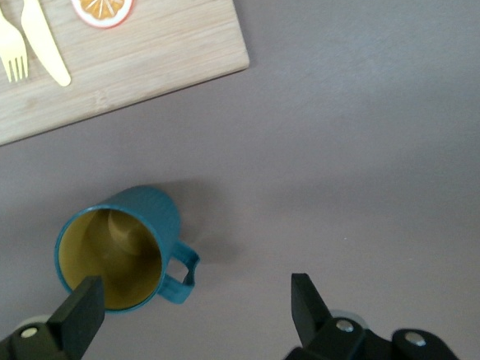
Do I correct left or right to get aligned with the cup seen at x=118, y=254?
Left.

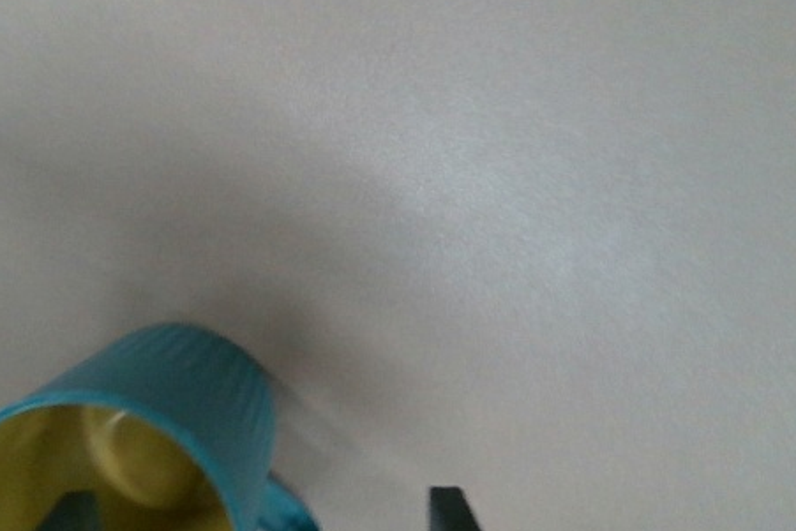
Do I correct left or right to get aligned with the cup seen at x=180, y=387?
Left.

